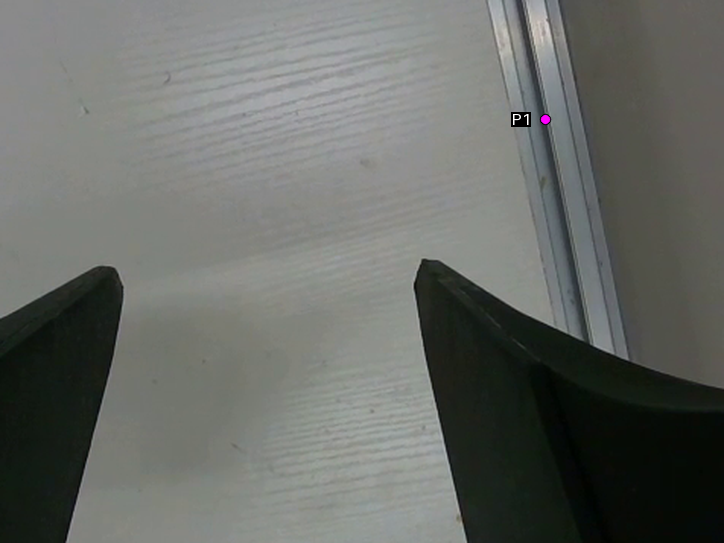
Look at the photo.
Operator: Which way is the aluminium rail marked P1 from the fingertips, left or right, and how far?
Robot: Right 123 mm
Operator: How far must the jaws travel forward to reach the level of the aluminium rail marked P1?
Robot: Approximately 122 mm
